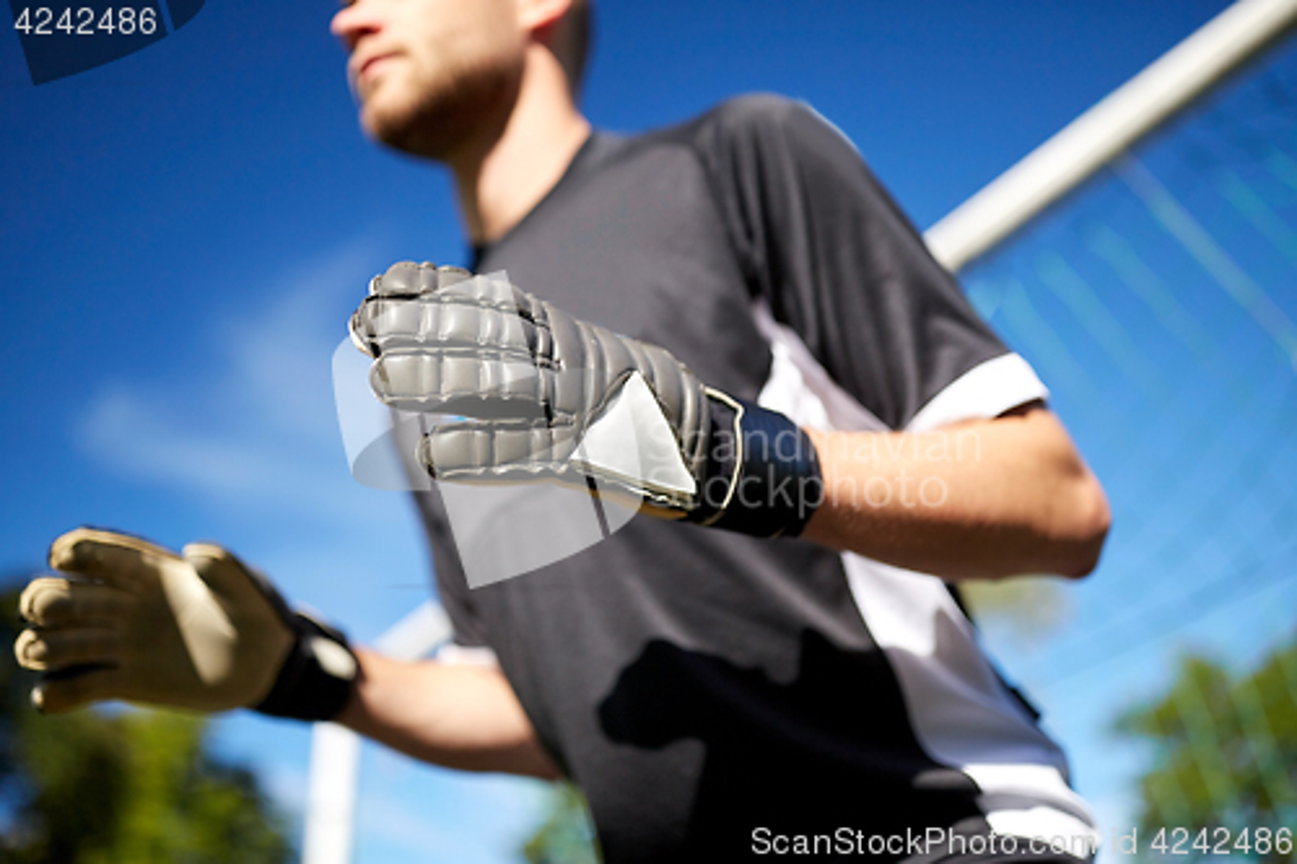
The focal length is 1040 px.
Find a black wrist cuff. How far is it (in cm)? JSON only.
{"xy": [758, 473], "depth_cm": 55.5}
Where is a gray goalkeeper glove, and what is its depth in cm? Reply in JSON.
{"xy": [574, 403], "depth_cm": 51.0}
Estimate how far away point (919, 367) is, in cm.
65.5
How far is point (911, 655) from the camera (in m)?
0.666
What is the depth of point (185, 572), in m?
0.780
